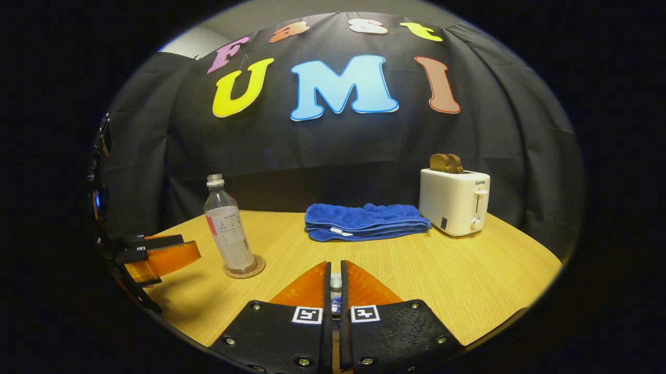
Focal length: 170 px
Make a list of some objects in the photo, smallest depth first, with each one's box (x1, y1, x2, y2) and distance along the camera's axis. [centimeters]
clear plastic bottle: [203, 174, 257, 275]; 21.2 cm
white toaster: [418, 169, 490, 236]; 30.1 cm
blue towel: [305, 204, 431, 242]; 43.0 cm
blue letter M: [290, 55, 399, 121]; 47.0 cm
yellow letter U: [212, 58, 274, 117]; 53.5 cm

